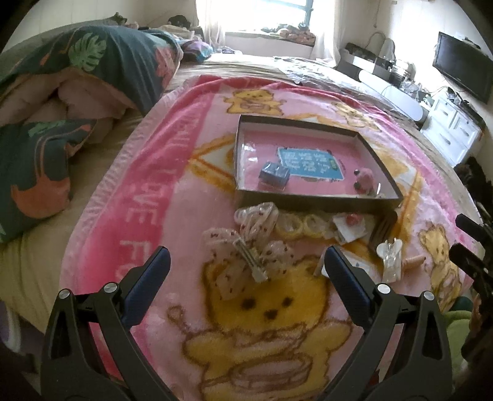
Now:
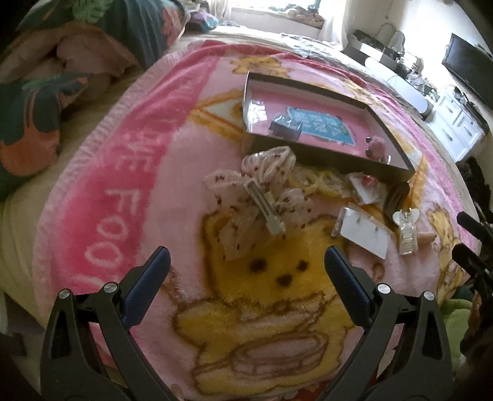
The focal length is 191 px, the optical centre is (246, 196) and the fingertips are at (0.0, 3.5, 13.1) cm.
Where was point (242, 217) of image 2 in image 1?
[233, 268]
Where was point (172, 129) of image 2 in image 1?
[173, 180]
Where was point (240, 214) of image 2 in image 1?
[231, 266]
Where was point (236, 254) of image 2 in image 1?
[229, 295]
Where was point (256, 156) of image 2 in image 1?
[244, 212]
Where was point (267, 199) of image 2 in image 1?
[251, 254]
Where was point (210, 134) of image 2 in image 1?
[206, 185]
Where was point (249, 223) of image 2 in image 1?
[238, 273]
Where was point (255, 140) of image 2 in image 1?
[244, 194]
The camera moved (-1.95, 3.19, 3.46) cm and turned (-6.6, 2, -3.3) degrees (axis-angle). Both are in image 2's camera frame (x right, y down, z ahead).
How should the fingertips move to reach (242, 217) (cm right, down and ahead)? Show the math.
Match in image 1: (233, 268)
Lens distortion: too large to triangulate
Depth ~ 14.7 cm
Right of the camera = (x - centre x) * depth / focal length = (242 - 246) * 14.7 / 191 = -0.3 cm
Down from the camera = (y - centre y) * depth / focal length = (217 - 196) * 14.7 / 191 = 1.6 cm
Offset = (right, down, depth) - fingertips = (-0.3, 1.6, 14.7) - (0.0, 3.5, 13.1) = (-0.3, -1.9, 1.6) cm
Between the fingers? no
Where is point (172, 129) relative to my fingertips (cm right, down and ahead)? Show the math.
Match in image 1: (173, 180)
Lens distortion: too large to triangulate
Depth ~ 25.3 cm
Right of the camera ~ -10.8 cm
Down from the camera ~ -9.9 cm
Offset = (right, down, depth) - fingertips = (-10.8, -9.9, 25.3) - (0.0, 3.5, 13.1) = (-10.8, -13.4, 12.2) cm
Between the fingers? no
